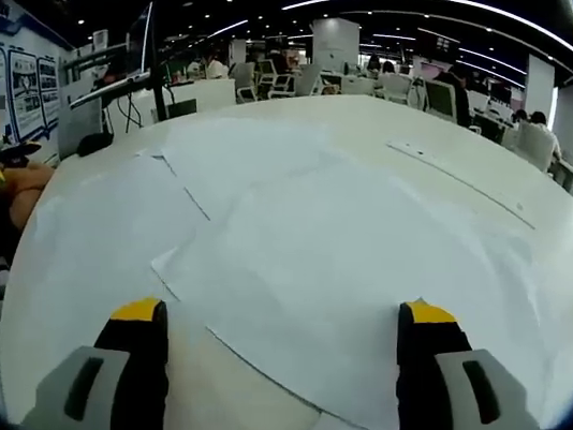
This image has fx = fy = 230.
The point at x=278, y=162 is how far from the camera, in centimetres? 26.8 centimetres.
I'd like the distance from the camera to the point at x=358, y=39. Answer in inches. 160.9 inches.
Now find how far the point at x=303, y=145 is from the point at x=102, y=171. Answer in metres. 0.326 metres.
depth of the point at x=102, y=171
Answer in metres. 0.270 metres.
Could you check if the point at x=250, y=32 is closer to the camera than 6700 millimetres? Yep.
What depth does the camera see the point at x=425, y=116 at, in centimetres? 63.8 centimetres.
